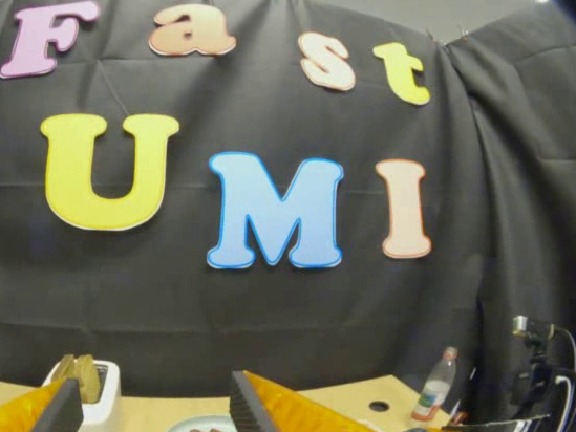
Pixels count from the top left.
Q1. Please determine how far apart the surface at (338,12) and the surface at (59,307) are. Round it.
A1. approx. 136cm

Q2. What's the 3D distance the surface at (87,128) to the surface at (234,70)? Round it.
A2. approx. 43cm

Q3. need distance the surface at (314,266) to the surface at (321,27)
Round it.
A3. approx. 83cm

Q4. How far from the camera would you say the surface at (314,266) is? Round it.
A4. approx. 87cm

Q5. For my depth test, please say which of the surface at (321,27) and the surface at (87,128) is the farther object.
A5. the surface at (321,27)

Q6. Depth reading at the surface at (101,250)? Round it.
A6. approx. 70cm

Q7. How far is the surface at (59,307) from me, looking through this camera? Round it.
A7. approx. 65cm

